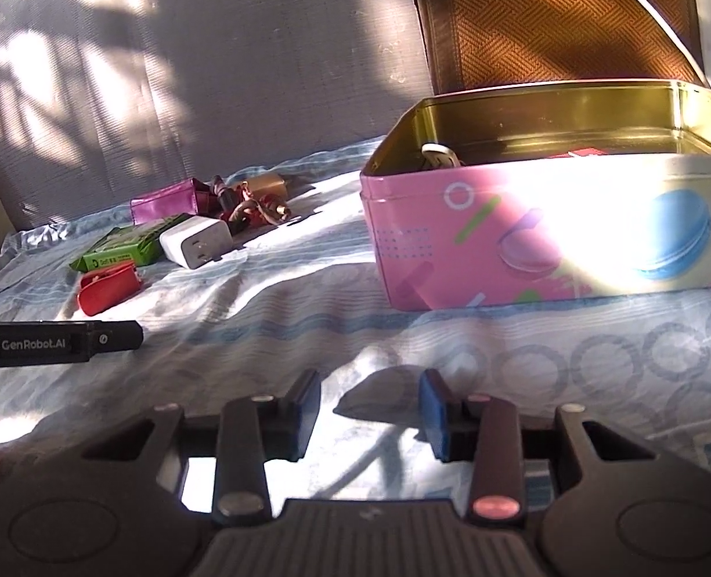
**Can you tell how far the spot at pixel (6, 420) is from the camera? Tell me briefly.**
Close to 0.201 m.

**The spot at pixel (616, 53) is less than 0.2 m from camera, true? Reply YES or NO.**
NO

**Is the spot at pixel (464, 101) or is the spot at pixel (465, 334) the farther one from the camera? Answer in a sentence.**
That would be the spot at pixel (464, 101).

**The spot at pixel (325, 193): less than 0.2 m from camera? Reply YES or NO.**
NO

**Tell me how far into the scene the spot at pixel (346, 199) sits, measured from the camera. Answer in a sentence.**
That's 0.399 m.

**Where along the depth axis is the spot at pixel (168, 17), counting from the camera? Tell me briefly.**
Depth: 0.431 m.

